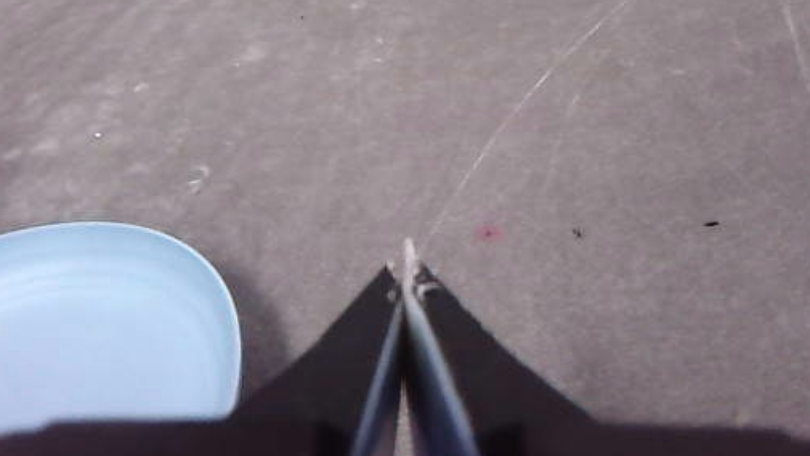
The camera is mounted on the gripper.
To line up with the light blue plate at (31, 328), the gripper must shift left.
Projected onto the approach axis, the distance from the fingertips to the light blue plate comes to 0.134 m.
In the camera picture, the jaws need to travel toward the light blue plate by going down.
